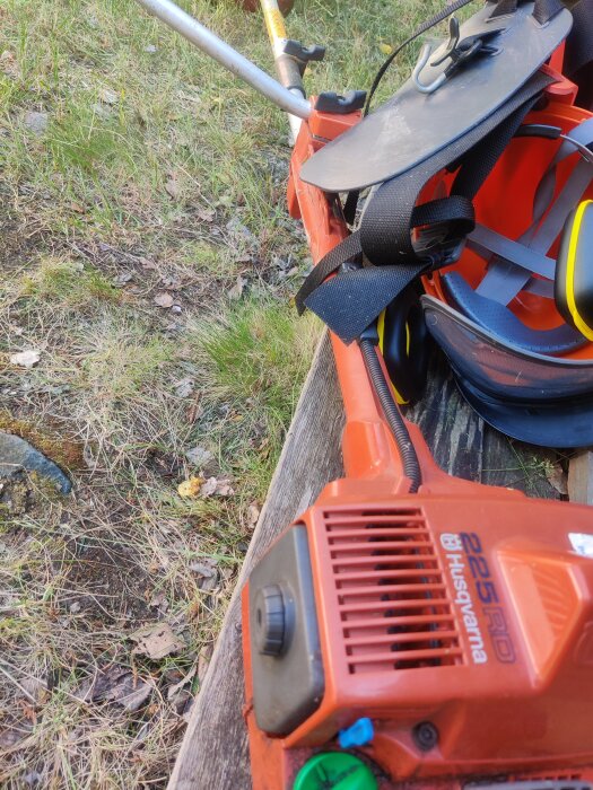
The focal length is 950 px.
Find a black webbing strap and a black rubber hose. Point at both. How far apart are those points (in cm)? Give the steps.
Black webbing strap: pixel (402, 217), depth ~ 88.2 cm
Black rubber hose: pixel (392, 414), depth ~ 83.9 cm
Offset in the image plane ~ 18.4 cm
Depth offset = 88.2 - 83.9 = 4.3 cm
Total distance = sqrt(offset in the image plane**2 + depth offset**2) = sqrt(18.4**2 + 4.3**2) = 18.9 cm
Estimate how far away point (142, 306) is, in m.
1.188
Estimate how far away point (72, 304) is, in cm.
114.9
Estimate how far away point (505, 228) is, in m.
1.135
